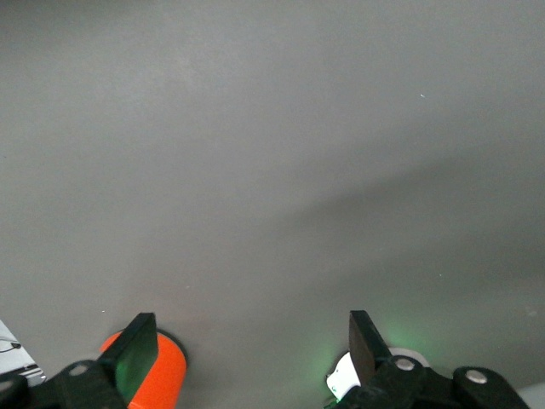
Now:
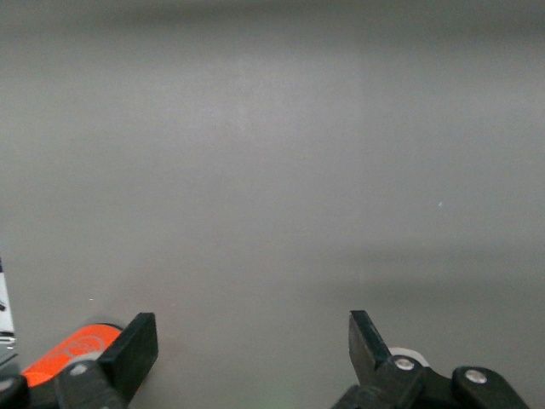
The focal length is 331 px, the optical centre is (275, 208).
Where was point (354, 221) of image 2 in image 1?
[340, 141]
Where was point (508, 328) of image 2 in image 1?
[513, 195]
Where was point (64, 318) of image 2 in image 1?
[83, 338]
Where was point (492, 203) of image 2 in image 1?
[473, 76]
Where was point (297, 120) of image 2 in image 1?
[247, 52]
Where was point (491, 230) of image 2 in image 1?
[478, 105]
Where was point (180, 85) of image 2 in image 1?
[101, 53]
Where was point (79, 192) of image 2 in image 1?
[41, 211]
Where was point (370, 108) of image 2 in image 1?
[321, 12]
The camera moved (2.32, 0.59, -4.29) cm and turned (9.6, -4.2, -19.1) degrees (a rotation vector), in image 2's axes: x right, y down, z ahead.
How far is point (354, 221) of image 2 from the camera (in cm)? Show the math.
Match in image 1: (340, 141)
Lens distortion: small
Without the rotation = (340, 141) rotated by (-9.6, 4.2, 19.1) degrees = (374, 225)
Disparity in x = 374 - 354 = 20 px
Pixels from centre = 374 - 275 = 99 px
Depth = (focal length * move right - pixels from centre * move ahead) / disparity = (331 * 2.32 - 99 * (-4.29)) / 20 = (767.92 - (-424.71)) / 20 = 1192.63 / 20 = 59.6 cm
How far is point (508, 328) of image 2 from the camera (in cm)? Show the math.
Match in image 1: (513, 195)
Lens distortion: small
Without the rotation = (513, 195) rotated by (-9.6, 4.2, 19.1) degrees = (540, 341)
Disparity in x = 540 - 508 = 32 px
Pixels from centre = 540 - 275 = 265 px
Depth = (focal length * move right - pixels from centre * move ahead) / disparity = (331 * 2.32 - 265 * (-4.29)) / 32 = (767.92 - (-1136.85)) / 32 = 1904.77 / 32 = 59.5 cm
